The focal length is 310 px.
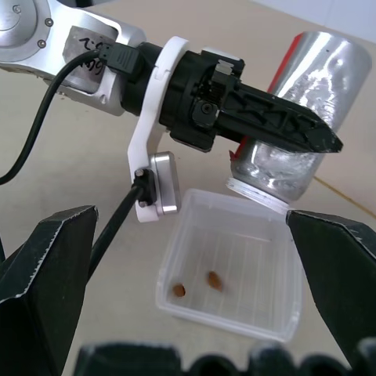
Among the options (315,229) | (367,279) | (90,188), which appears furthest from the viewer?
(90,188)

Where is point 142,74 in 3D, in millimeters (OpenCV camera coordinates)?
(-29, -71, 191)

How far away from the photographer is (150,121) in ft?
0.580

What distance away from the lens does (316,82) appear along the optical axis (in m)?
0.193

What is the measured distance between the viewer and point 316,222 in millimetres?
89

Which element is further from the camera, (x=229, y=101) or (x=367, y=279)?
(x=229, y=101)

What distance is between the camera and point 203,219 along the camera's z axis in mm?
308

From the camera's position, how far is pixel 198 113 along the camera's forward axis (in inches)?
7.16

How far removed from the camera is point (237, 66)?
0.647 ft

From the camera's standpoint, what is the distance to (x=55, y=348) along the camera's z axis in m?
0.066

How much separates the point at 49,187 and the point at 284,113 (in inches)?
10.20

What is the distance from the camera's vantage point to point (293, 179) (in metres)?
0.195

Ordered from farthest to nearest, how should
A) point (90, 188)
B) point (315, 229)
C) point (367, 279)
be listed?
1. point (90, 188)
2. point (315, 229)
3. point (367, 279)

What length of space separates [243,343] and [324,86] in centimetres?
18.9

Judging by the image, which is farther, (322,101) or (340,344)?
(322,101)

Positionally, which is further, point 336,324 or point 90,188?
point 90,188

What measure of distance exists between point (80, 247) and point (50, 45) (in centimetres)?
16.2

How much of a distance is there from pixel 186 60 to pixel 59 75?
0.256ft

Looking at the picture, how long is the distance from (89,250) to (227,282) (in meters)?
0.195

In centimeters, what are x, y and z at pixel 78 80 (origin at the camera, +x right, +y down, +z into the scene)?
(-7.1, -6.9, 19.6)

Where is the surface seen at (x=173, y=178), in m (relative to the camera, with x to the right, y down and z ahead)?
(-0.009, -0.006, 0.189)

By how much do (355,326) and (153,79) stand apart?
14.8 cm

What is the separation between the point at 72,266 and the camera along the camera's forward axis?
7.7cm
